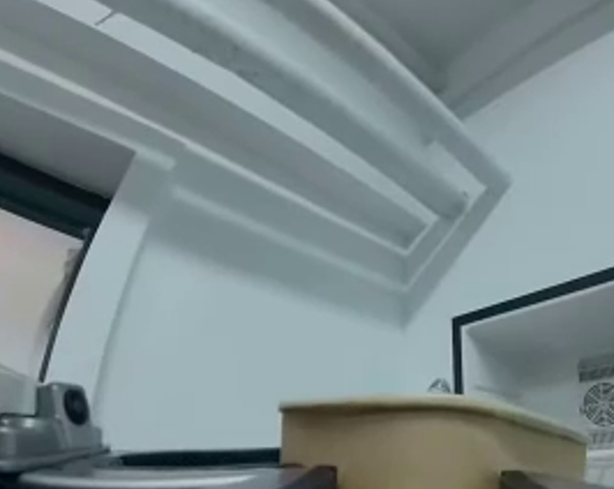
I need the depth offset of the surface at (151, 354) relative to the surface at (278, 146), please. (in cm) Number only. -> -37.2
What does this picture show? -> It shows a tan container close to the camera in a room with pale walls and white beams or ducts near the ceiling.
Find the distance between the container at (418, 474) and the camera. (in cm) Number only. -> 9.1
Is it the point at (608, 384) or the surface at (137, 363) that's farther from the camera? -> surface at (137, 363)
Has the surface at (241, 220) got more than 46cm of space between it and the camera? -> Yes.
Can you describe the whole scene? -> The view looks up at pale walls and a ceiling with white beams or ducts running into a corner. A tan, cardboard-like container is close to the camera at the bottom, with dark gripper tips beside it. There is a dark-framed opening on the right and part of a grey device at the lower left.
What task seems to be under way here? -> The gripper seems to be holding or moving a tan container.
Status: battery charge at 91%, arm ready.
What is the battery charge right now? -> 91%
